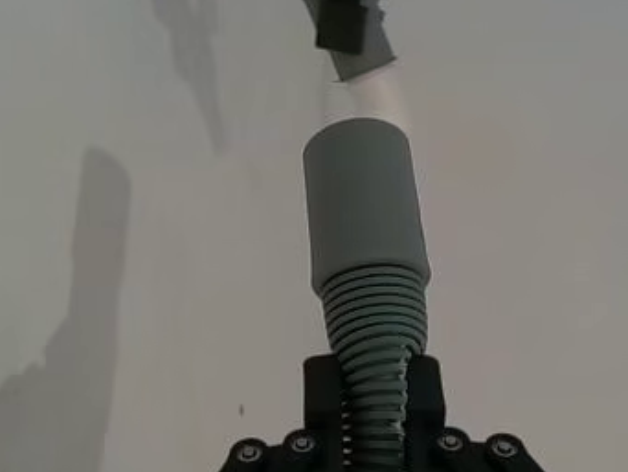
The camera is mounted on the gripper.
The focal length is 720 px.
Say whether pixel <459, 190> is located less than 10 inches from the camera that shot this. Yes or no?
no

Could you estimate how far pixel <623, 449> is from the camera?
It's roughly 43.2 centimeters from the lens.

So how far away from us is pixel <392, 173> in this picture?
Around 18.2 centimeters.

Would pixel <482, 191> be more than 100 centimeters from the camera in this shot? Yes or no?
no

